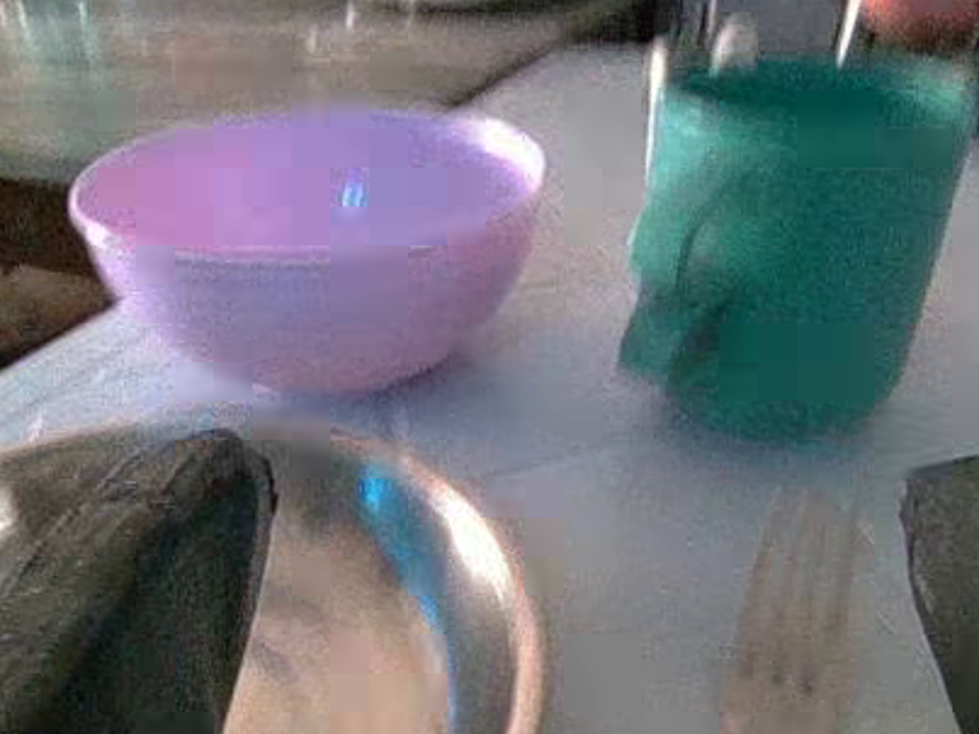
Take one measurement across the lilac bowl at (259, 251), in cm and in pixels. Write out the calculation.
Physical span ≈ 12.0 cm
Opposite edges: (91, 251), (528, 251)
Span in pixels = 528 - 91 = 437 px
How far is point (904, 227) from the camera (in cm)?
23.3
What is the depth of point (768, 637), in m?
0.218
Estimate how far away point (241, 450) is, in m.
0.091
